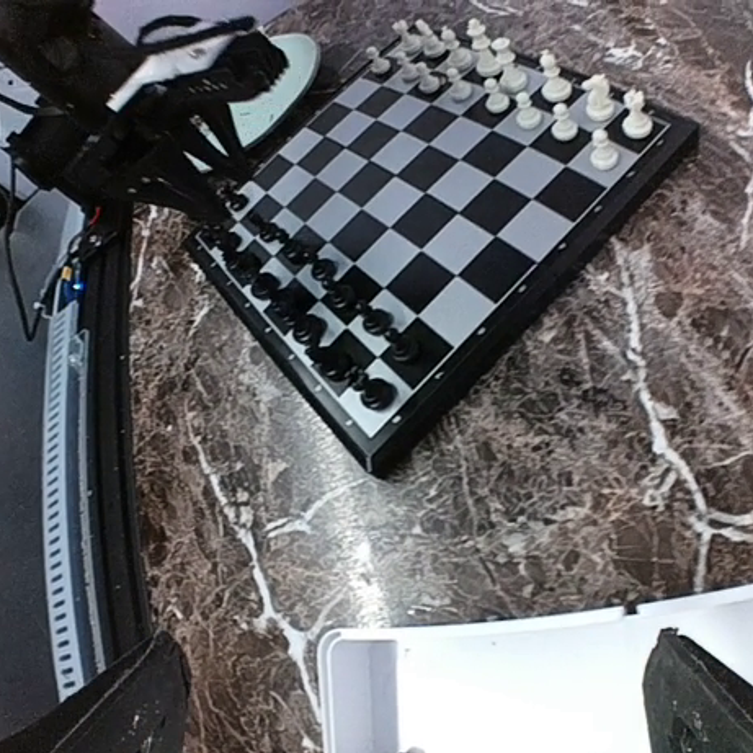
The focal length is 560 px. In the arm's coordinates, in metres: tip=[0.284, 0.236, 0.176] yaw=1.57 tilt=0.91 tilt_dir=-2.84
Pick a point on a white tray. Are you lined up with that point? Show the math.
White tray: at (530, 701)
Going straight down, the gripper lands at: (546, 639)
Error right in the picture: about -0.008 m
Error up in the picture: about -0.030 m
Picture right, in the arm's axes = (cos(yaw), sin(yaw)) = (cos(1.57), sin(1.57)) = (0.001, 1.000)
Picture up, in the arm's axes = (-sin(yaw), cos(yaw)) = (-1.000, 0.001)
Move = error right * picture right + error up * picture up = -0.008 * (0.001, 1.000) + (-0.030) * (-1.000, 0.001) = (0.030, -0.008) m
New position = tip + move = (0.284, 0.236) + (0.030, -0.008) = (0.314, 0.228) m
Length of the move = sqrt(0.030^2 + (-0.008)^2) = 0.031 m
Lined up (within 0.02 m)? 0.031 >= 0.02, so no
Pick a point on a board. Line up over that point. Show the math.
Board: at (453, 219)
Going straight down, the gripper lands at: (546, 639)
Error right in the picture: about -0.032 m
Error up in the picture: about 0.233 m
Picture right, in the arm's axes = (cos(yaw), sin(yaw)) = (cos(1.57), sin(1.57)) = (0.001, 1.000)
Picture up, in the arm's axes = (-sin(yaw), cos(yaw)) = (-1.000, 0.001)
Move = error right * picture right + error up * picture up = -0.032 * (0.001, 1.000) + 0.233 * (-1.000, 0.001) = (-0.233, -0.032) m
New position = tip + move = (0.284, 0.236) + (-0.233, -0.032) = (0.051, 0.204) m
Length of the move = sqrt((-0.233)^2 + (-0.032)^2) = 0.235 m
Lined up before moving (within 0.02 m)? 0.235 >= 0.02, so no
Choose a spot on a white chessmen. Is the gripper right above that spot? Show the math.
White chessmen: at (637, 123)
Going straight down, the gripper lands at: (546, 639)
Error right in the picture: about 0.090 m
Error up in the picture: about 0.271 m
Picture right, in the arm's axes = (cos(yaw), sin(yaw)) = (cos(1.57), sin(1.57)) = (0.001, 1.000)
Picture up, in the arm's axes = (-sin(yaw), cos(yaw)) = (-1.000, 0.001)
Move = error right * picture right + error up * picture up = 0.090 * (0.001, 1.000) + 0.271 * (-1.000, 0.001) = (-0.271, 0.090) m
New position = tip + move = (0.284, 0.236) + (-0.271, 0.090) = (0.013, 0.326) m
Length of the move = sqrt((-0.271)^2 + 0.090^2) = 0.286 m
Lined up (within 0.02 m)? 0.286 >= 0.02, so no
